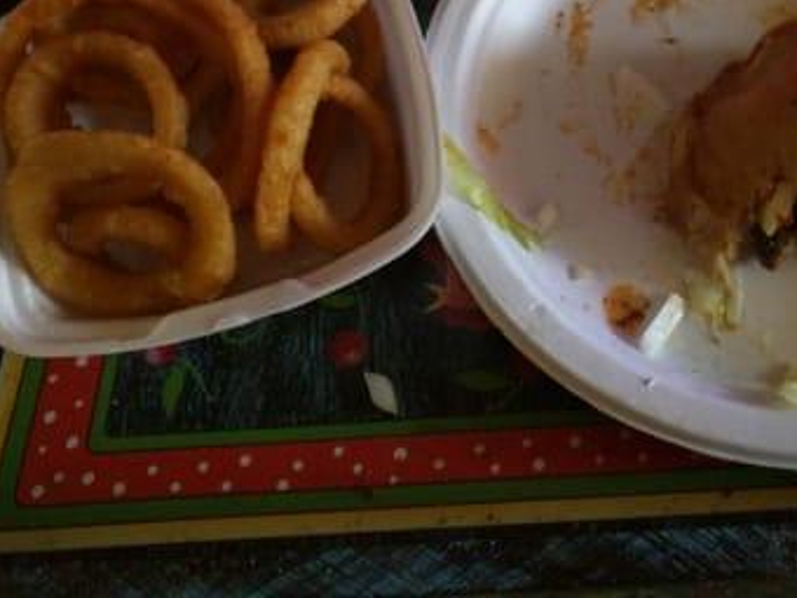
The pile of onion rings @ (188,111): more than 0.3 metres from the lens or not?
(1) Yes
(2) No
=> (1)
